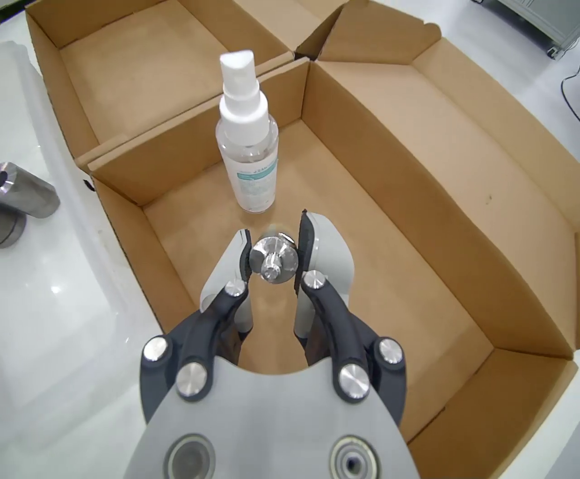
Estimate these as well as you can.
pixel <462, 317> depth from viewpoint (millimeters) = 192
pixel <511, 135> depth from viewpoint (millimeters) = 249
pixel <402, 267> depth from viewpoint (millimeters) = 206
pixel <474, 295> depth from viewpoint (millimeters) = 179
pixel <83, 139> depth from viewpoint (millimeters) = 199
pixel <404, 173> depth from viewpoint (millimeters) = 180
